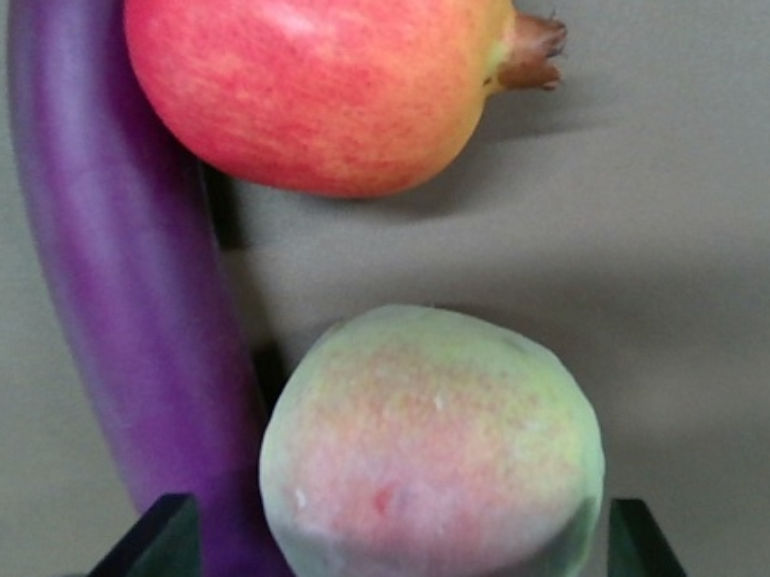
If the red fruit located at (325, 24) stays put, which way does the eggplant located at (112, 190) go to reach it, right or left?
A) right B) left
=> A) right
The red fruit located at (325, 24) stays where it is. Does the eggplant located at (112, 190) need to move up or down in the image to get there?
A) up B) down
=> A) up
